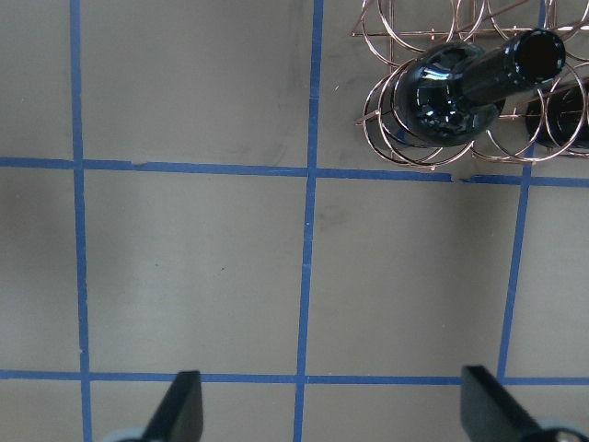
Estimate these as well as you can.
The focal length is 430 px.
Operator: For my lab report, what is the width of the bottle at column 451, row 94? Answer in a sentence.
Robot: In reality, the bottle at column 451, row 94 is 2.3 inches wide.
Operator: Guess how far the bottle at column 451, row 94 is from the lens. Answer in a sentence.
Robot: From where the picture was taken, the bottle at column 451, row 94 is about 10.7 inches away.
